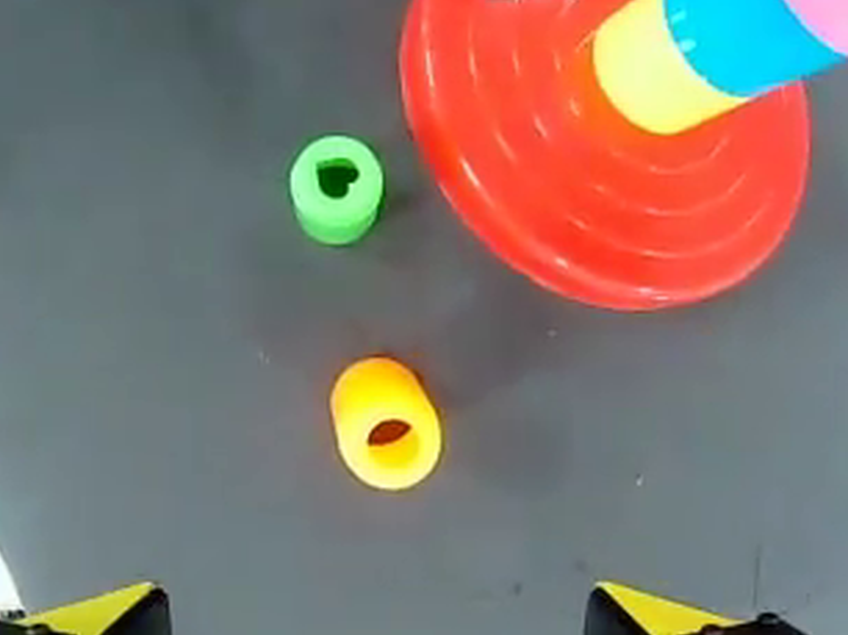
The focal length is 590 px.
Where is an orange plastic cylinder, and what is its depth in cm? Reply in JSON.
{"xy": [383, 414], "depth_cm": 15.3}
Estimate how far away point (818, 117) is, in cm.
20.4
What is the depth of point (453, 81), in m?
0.167
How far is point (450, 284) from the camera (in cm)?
20.3
